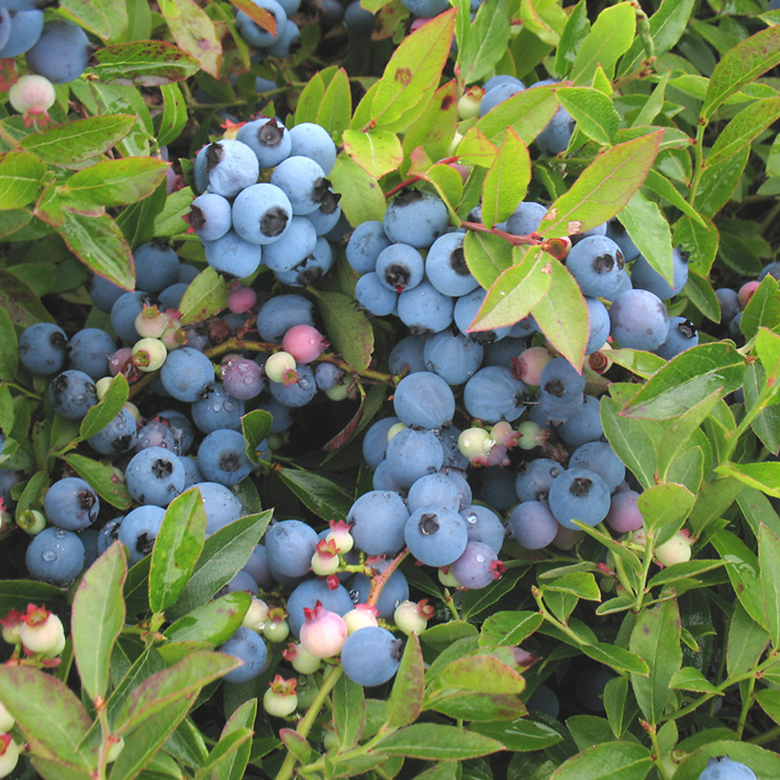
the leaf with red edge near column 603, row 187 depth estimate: 0.19 m
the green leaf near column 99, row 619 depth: 0.17 m
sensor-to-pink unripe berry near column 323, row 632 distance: 0.18 m
